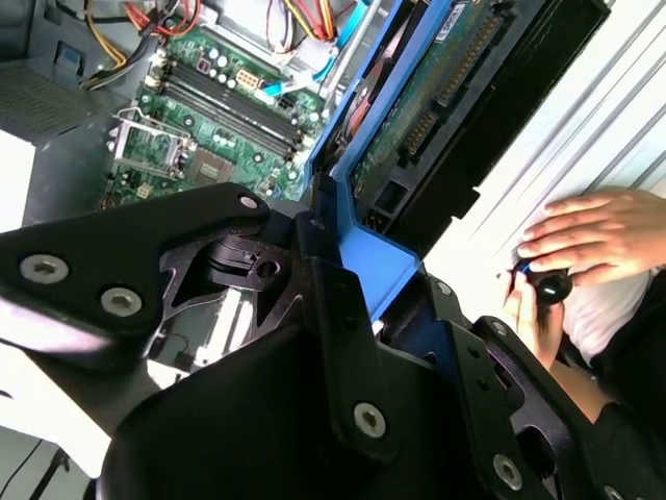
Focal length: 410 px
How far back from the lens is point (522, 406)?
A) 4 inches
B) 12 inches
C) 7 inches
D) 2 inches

A

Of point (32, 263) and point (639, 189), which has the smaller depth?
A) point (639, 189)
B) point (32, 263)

B

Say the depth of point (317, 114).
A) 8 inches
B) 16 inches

B

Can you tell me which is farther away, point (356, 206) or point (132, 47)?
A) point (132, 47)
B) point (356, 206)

A

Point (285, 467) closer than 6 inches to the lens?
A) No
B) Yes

B

